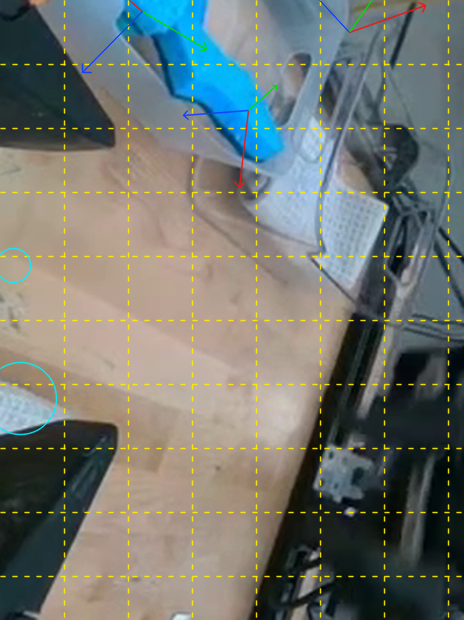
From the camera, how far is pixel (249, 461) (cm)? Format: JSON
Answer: {"result_cm": 64.0}
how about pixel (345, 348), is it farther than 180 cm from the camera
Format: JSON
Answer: {"result": false}
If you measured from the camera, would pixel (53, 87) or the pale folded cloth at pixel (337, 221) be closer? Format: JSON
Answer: {"result": "pixel (53, 87)"}
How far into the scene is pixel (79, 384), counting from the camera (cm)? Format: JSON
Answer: {"result_cm": 40.6}
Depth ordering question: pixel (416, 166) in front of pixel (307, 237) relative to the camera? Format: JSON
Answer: {"result": false}
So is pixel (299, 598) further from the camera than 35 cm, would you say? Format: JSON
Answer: {"result": true}
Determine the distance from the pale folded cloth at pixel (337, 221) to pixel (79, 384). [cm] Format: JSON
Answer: {"result_cm": 31.4}
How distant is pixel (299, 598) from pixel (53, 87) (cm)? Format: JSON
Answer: {"result_cm": 76.4}
